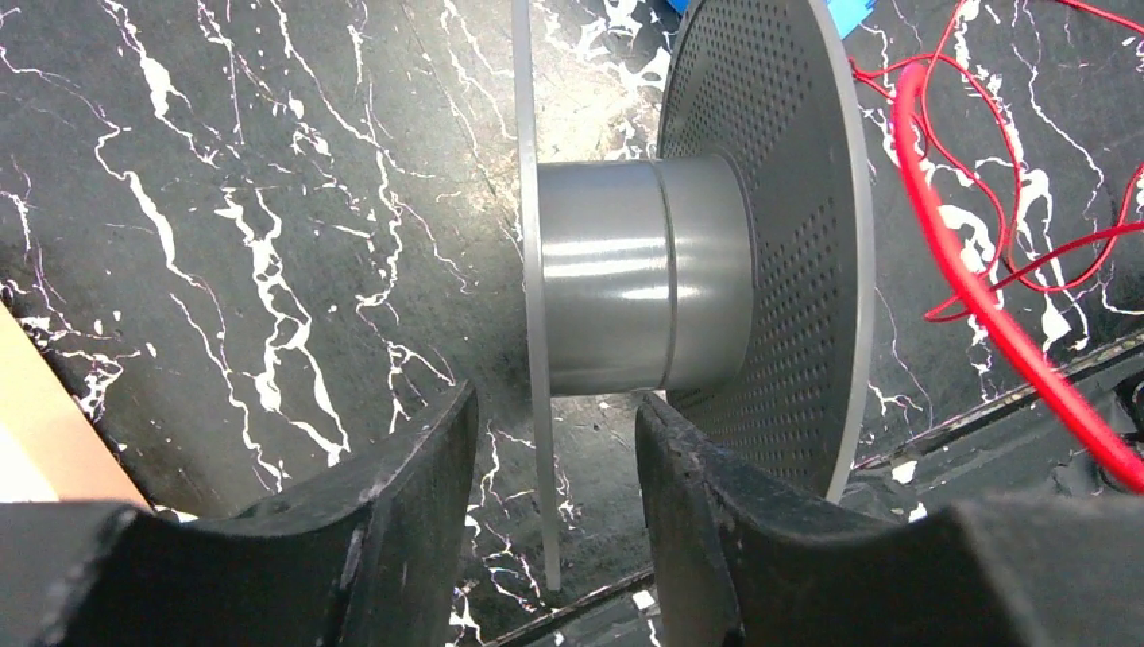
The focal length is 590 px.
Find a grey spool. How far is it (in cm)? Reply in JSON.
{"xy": [700, 248], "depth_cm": 15.1}
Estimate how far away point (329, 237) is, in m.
0.298
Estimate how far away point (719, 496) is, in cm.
7.9
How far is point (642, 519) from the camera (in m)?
0.325
